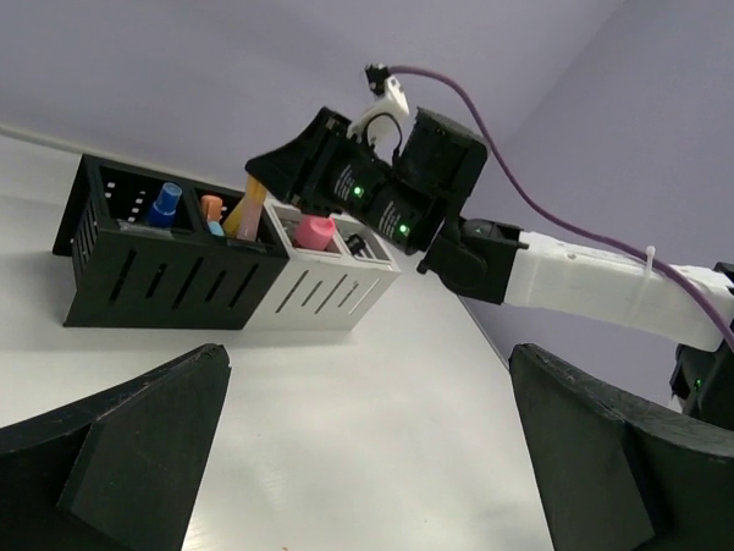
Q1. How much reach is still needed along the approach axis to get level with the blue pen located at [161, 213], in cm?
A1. 26.0 cm

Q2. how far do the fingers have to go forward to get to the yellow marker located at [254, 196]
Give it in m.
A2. 0.324 m

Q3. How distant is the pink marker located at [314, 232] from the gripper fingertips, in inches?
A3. 16.7 in

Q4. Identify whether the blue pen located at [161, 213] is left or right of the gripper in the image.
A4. left

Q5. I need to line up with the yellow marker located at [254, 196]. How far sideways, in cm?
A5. 13.4 cm to the left

